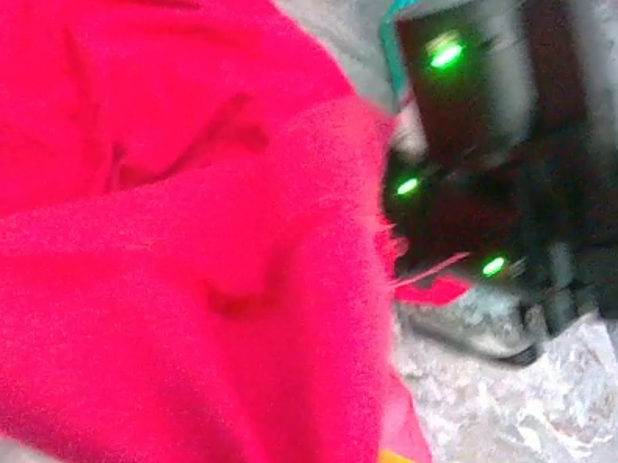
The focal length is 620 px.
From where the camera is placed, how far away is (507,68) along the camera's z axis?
204 mm

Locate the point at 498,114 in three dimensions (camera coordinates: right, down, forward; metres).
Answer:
(0.065, -0.040, 0.210)

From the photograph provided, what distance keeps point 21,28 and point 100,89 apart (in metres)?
0.058

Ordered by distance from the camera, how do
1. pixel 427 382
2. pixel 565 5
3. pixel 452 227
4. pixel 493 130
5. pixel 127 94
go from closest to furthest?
pixel 565 5
pixel 493 130
pixel 452 227
pixel 127 94
pixel 427 382

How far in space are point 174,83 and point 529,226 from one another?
0.270 metres

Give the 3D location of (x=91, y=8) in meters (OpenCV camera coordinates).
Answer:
(-0.143, -0.147, 0.411)

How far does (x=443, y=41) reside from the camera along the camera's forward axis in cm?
20.5

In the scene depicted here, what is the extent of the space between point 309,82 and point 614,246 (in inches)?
12.73

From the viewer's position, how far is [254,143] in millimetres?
412

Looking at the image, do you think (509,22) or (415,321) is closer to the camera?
(509,22)

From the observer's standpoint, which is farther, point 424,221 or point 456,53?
point 424,221

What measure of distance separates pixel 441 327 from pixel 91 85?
33.6cm

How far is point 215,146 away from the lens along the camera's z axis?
1.328 ft

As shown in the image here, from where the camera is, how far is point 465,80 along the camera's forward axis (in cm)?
20.8

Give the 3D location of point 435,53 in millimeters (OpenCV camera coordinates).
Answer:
(43, -60, 208)

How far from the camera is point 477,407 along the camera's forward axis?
0.514 metres

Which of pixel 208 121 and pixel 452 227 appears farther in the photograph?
pixel 208 121

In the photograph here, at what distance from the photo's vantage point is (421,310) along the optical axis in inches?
20.39

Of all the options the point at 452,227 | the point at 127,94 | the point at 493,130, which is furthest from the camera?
the point at 127,94

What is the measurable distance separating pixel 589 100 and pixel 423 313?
33.7 cm

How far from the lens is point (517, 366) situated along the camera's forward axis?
1.878ft

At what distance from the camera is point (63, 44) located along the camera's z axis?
38.6 centimetres

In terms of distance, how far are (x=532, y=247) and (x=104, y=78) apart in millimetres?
280
